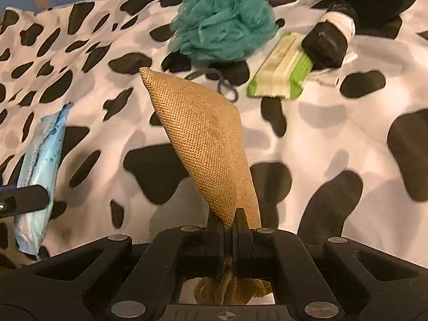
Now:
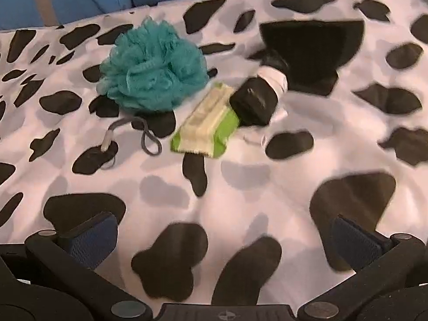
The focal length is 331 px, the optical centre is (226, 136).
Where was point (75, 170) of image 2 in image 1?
[152, 123]
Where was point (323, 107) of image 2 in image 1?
[390, 48]
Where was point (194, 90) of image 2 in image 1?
[264, 39]
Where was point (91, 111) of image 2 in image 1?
[164, 68]
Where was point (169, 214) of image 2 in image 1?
[252, 156]
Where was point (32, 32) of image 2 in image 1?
[90, 4]
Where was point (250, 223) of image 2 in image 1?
[331, 159]
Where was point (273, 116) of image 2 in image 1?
[344, 59]
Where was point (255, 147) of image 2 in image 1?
[329, 88]
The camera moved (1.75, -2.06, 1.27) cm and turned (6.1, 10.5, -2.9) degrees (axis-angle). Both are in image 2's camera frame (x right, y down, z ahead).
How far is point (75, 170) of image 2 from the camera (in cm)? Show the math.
Match in image 1: (152, 123)
Lens distortion: too large to triangulate
Estimated depth ≈ 35.8 cm
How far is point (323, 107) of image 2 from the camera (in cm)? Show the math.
Match in image 1: (390, 48)
Lens distortion: too large to triangulate
Estimated depth ≈ 33.7 cm
